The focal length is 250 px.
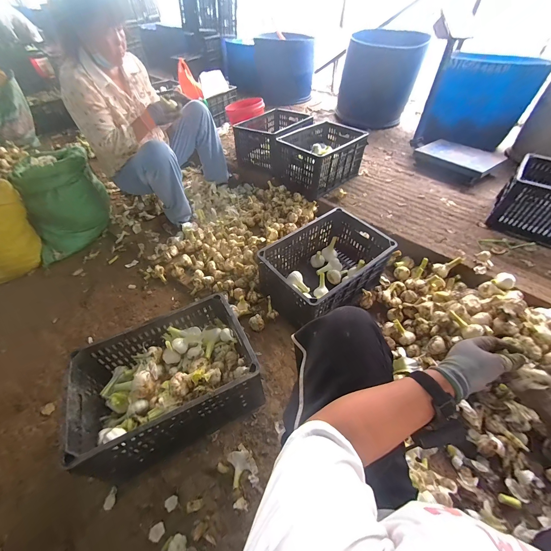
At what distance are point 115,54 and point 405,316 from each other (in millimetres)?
1623

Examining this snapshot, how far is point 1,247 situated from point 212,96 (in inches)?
67.56

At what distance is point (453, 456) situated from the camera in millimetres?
703

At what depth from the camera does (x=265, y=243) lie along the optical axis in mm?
1072

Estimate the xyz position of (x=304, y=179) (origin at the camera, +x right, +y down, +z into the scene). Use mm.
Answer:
(152, -508, 1333)

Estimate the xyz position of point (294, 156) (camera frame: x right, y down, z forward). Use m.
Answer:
(0.098, -0.625, 1.326)

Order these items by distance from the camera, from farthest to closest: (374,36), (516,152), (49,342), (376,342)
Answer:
(374,36) → (516,152) → (49,342) → (376,342)

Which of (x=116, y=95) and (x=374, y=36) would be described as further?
(x=374, y=36)

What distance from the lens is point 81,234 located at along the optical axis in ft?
4.48

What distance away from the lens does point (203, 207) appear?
149.6cm

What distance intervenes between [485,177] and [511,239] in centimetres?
42.9

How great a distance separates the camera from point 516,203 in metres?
1.11

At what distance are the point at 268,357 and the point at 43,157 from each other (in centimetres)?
148.0

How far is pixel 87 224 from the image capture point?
1.36 meters

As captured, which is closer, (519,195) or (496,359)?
(496,359)

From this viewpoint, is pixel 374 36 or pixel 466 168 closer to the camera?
pixel 466 168

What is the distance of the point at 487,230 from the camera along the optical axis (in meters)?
1.17

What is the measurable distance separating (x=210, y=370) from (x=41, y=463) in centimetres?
59.3

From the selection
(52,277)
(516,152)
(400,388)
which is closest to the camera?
(400,388)

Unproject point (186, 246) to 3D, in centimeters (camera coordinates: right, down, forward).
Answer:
(-45.4, -15.0, 128.7)

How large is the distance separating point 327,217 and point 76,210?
1272mm

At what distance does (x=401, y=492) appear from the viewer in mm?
436

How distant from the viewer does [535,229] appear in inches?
43.52
